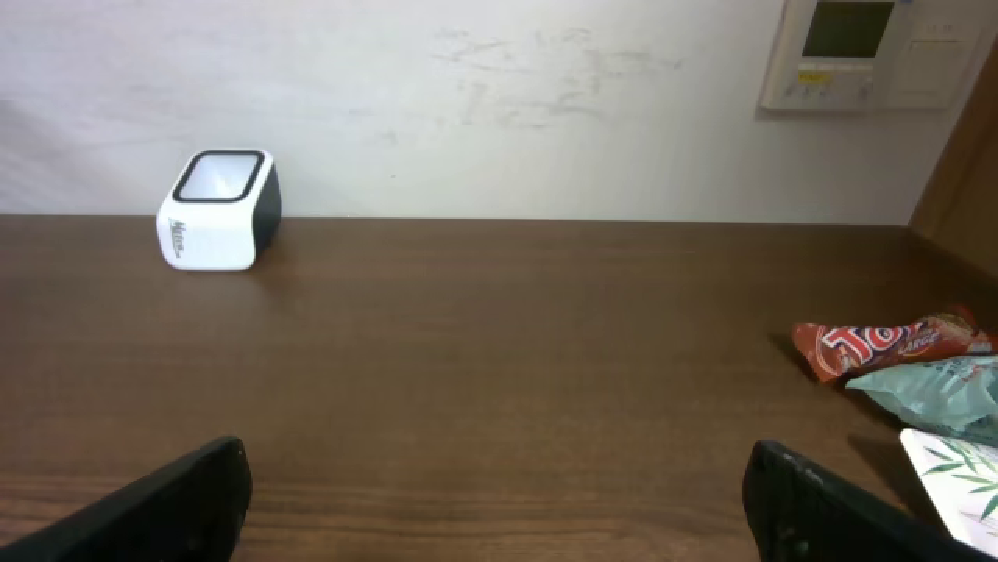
Is the red snack packet at column 847, row 350 sitting left or right of the fingertips?
=> right
With 11 cm more along my pointing direction, would I still be short of the red snack packet at column 847, row 350?
=> yes
